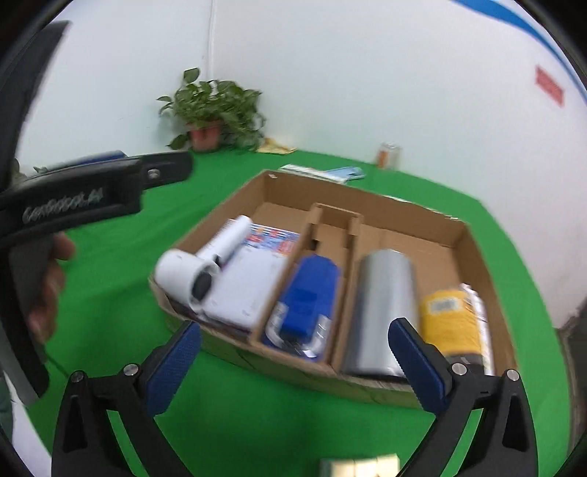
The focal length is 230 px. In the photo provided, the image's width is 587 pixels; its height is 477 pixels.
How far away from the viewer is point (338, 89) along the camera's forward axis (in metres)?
0.677

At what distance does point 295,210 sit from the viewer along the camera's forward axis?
425 millimetres

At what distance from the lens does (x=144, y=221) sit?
387 mm

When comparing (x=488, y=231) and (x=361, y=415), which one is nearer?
(x=361, y=415)

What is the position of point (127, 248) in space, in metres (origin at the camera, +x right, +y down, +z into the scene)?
(-0.298, -0.010, 0.320)

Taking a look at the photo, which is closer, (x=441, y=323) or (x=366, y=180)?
(x=441, y=323)

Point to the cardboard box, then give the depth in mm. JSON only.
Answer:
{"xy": [370, 206], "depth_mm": 384}

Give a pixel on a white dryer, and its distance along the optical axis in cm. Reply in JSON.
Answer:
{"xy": [189, 270], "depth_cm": 20.1}

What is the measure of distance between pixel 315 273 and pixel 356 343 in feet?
0.264

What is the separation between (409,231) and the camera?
388mm

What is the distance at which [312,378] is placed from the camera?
0.556 ft

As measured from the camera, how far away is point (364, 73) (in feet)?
1.977

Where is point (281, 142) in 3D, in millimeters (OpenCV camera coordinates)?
(-65, -483, 895)

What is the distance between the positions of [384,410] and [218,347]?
0.577ft

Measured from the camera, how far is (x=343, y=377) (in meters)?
0.156

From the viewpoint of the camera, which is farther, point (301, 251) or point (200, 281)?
point (301, 251)

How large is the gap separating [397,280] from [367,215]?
0.214m

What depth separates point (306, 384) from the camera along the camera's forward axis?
0.609 ft

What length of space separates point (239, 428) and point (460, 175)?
98.3cm
